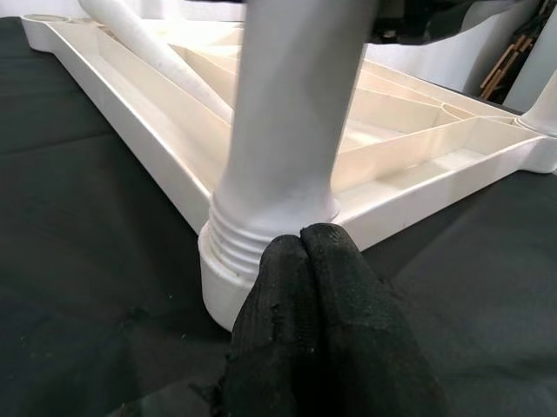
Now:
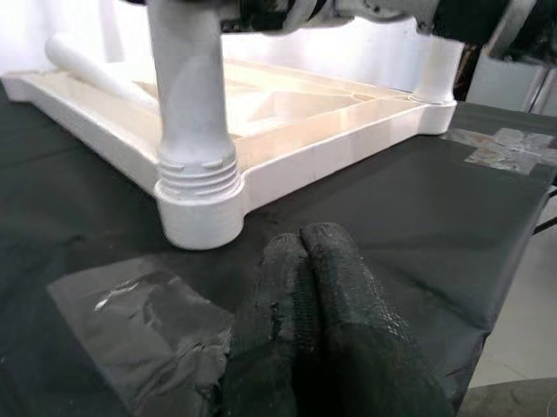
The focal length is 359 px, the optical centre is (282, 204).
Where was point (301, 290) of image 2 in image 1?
on the gripper
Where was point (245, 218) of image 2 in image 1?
hidden
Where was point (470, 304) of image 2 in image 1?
out of view
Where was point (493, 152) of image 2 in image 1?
out of view
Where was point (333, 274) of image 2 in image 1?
on the gripper
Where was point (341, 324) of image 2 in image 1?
on the gripper
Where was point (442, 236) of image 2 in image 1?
out of view
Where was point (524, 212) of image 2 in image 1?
out of view
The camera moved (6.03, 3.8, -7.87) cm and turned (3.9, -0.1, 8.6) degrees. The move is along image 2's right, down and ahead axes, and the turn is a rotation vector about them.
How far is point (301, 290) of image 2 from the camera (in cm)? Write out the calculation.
Match in image 1: it moves with the camera, so can't triangulate
Estimated depth ≈ 6.7 cm
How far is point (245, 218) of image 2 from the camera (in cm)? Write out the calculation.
Match in image 1: hidden, so can't triangulate
Estimated depth ≈ 26.6 cm
